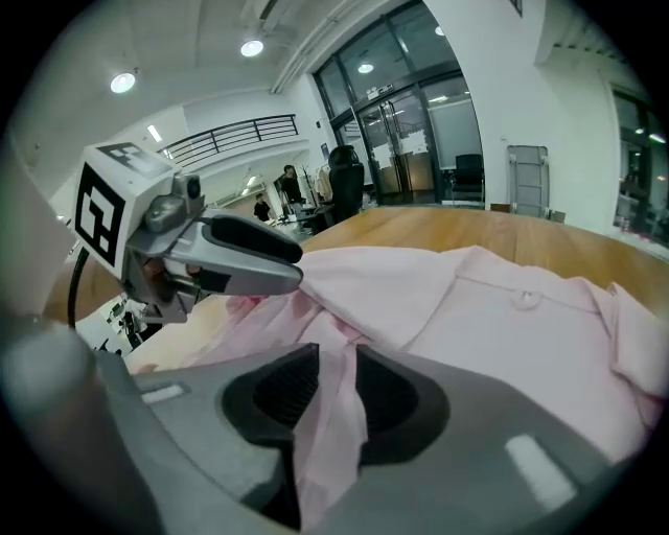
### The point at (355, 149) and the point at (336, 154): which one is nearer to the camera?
the point at (336, 154)

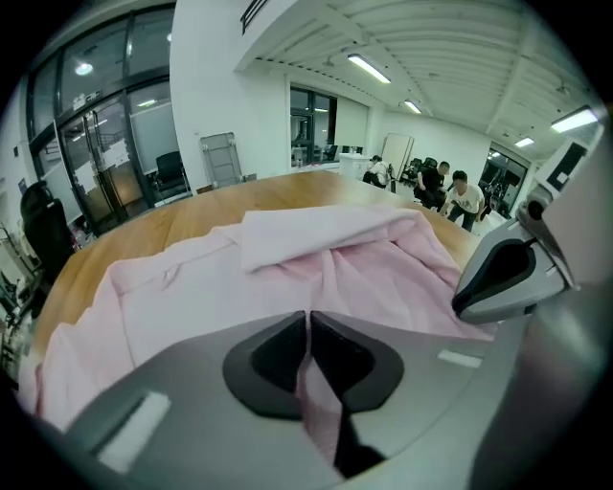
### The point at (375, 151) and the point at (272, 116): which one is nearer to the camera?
the point at (272, 116)

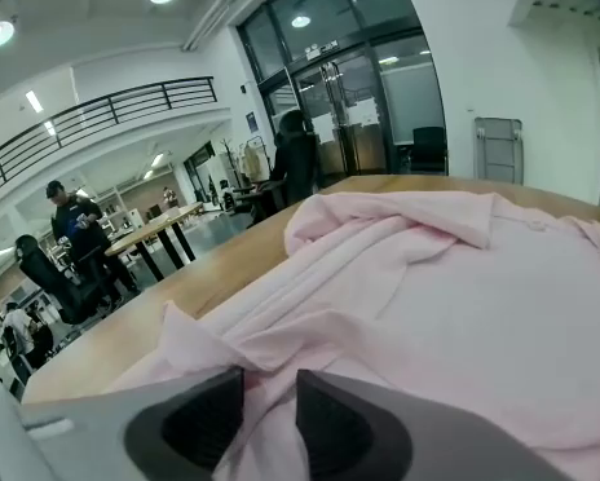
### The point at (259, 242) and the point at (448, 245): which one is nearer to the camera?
the point at (448, 245)

